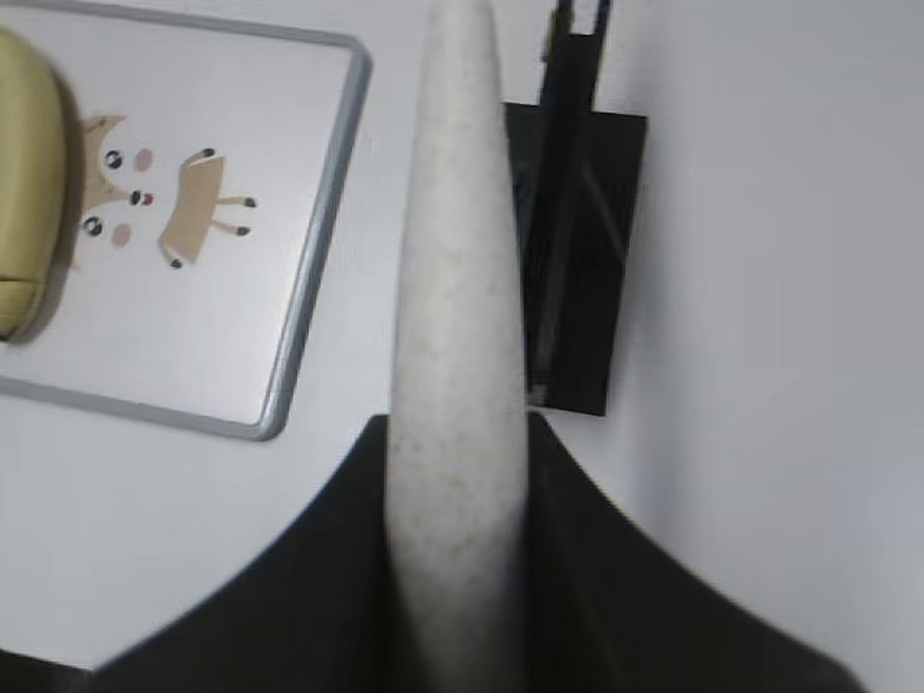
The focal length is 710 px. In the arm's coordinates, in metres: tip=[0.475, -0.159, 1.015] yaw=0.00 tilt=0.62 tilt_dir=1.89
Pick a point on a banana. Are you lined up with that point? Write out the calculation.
Banana: at (33, 166)
Going straight down, the gripper lands at: (457, 468)
Gap right in the picture ≈ -0.261 m
Gap up in the picture ≈ 0.145 m
Picture right, in the arm's axes = (cos(yaw), sin(yaw)) = (cos(0.00), sin(0.00)) = (1.000, 0.000)
Picture up, in the arm's axes = (-sin(yaw), cos(yaw)) = (0.000, 1.000)
Move = gap right × picture right + gap up × picture up = -0.261 × (1.000, 0.000) + 0.145 × (0.000, 1.000) = (-0.261, 0.145) m
New position = tip + move = (0.475, -0.159) + (-0.261, 0.145) = (0.214, -0.014) m
Length of the move = √((-0.261)² + 0.145²) = 0.299 m
Lined up (within 0.02 m)? 0.299 ≥ 0.02, so no
